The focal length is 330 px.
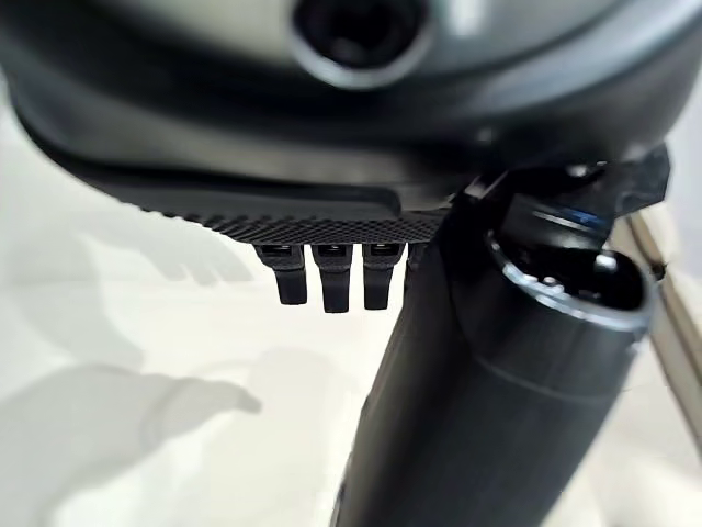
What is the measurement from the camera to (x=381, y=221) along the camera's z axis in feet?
0.272

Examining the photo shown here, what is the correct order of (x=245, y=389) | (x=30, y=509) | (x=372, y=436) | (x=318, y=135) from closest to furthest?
(x=318, y=135)
(x=372, y=436)
(x=30, y=509)
(x=245, y=389)

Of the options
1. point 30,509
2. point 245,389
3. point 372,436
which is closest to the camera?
point 372,436

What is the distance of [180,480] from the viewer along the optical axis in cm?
23.1

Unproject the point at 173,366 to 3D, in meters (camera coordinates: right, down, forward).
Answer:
(-0.143, 0.066, 0.246)

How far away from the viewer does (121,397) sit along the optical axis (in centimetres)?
22.2

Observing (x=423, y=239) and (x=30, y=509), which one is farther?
(x=30, y=509)

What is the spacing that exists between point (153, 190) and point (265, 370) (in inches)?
10.17

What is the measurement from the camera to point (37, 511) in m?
0.192

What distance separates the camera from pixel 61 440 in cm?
20.4

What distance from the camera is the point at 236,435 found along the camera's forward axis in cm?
26.4

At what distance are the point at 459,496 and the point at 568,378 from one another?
34 mm

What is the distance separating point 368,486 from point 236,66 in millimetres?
88

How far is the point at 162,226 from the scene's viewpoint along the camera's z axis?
0.265m

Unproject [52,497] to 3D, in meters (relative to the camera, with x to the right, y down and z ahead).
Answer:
(-0.190, 0.134, 0.196)

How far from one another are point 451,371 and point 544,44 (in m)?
0.052

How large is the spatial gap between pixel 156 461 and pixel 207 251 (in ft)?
0.519

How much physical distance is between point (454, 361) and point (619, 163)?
4.6cm

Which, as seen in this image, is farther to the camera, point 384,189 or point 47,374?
point 47,374

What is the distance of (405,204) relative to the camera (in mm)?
71

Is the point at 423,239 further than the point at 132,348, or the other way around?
the point at 132,348

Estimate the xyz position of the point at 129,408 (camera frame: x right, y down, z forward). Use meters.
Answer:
(-0.159, 0.089, 0.223)

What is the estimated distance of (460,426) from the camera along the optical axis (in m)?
0.063
